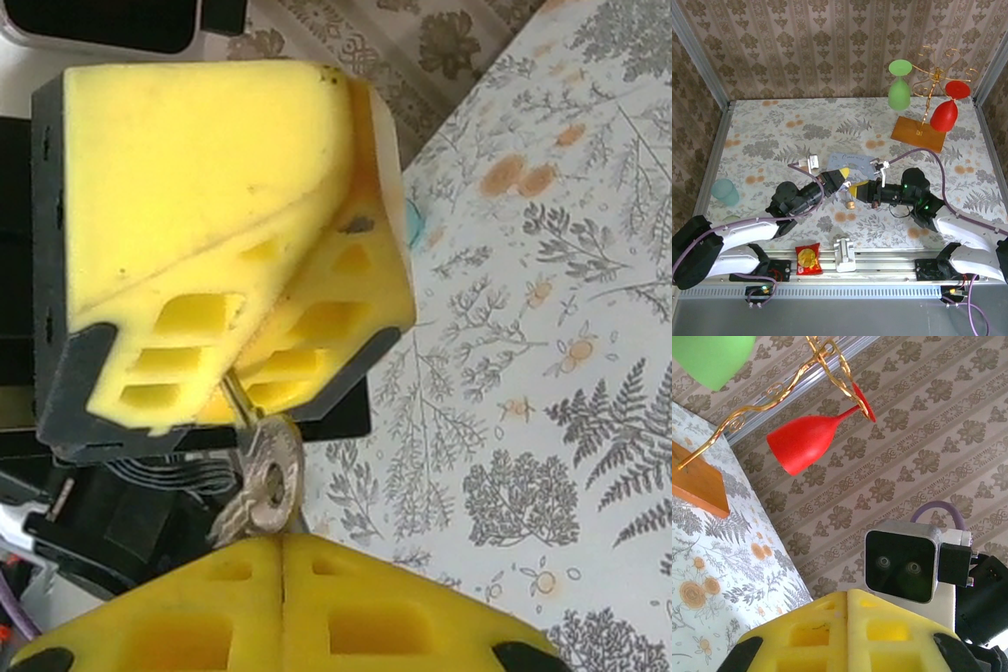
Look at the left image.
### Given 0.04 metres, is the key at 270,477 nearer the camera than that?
no

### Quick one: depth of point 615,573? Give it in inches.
11.4 inches from the camera.

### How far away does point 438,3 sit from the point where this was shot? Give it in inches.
I'd say 26.5 inches.

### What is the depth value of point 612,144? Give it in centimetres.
Somewhere near 44.2 centimetres.

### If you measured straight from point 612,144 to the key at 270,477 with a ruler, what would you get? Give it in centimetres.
It's about 41.8 centimetres.

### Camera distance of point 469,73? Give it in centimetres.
Estimated at 70.9 centimetres.

